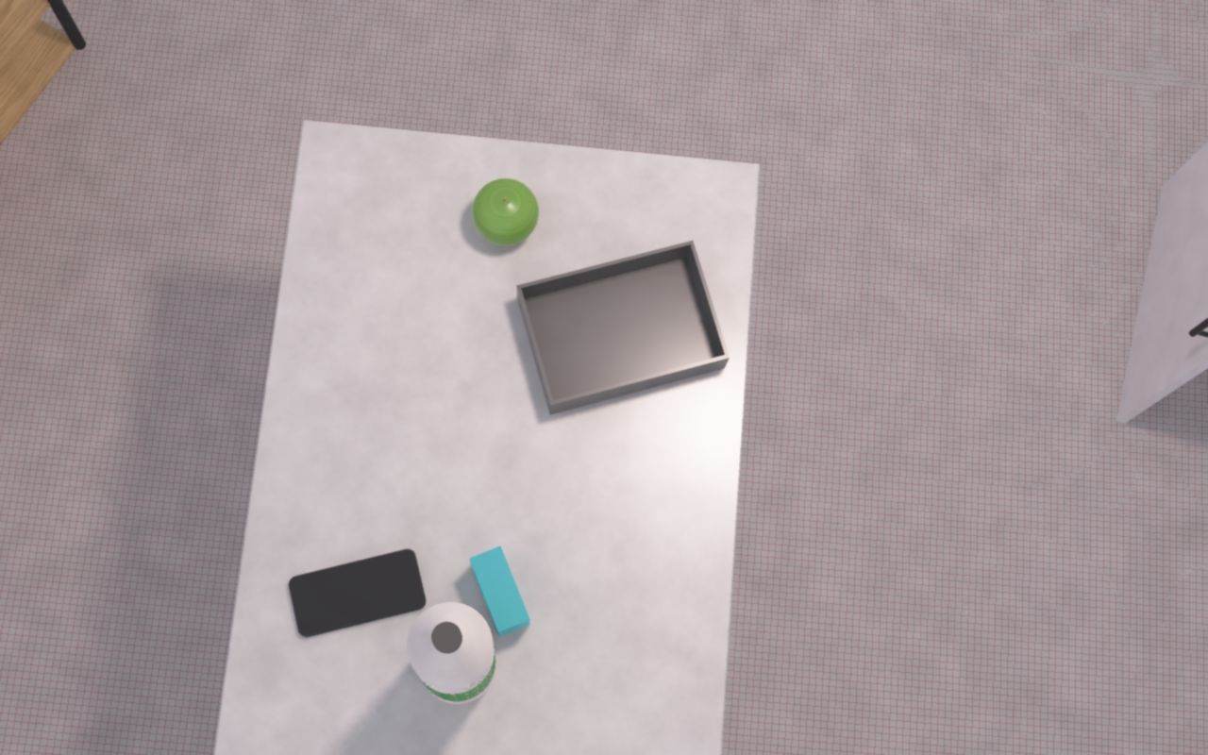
**Estimate the real-world distance between the bin @ column 622, row 327 and the spot at column 1136, row 17.
a: 2.5 metres
b: 1.4 metres**
b

**Estimate the real-world distance between the bottle @ column 452, row 652 and the spot at column 656, row 309.
a: 0.6 metres
b: 0.4 metres**
a

**Estimate the real-world distance between the spot at column 523, row 750 and the phone @ column 357, row 593.
a: 1.2 metres
b: 0.6 metres
c: 0.1 metres
d: 0.3 metres**
d

**Estimate the real-world distance between the spot at column 689, row 355 and the block @ column 499, row 591.
a: 0.1 metres
b: 0.2 metres
c: 0.4 metres**
c

**Estimate the real-world distance between the spot at column 757, row 369 and the spot at column 516, row 592.
a: 1.5 metres
b: 0.6 metres
c: 0.9 metres**
c

**Which is the more distant of the bottle @ column 452, row 652 and the phone @ column 357, row 593?
a: the phone
b: the bottle**
a

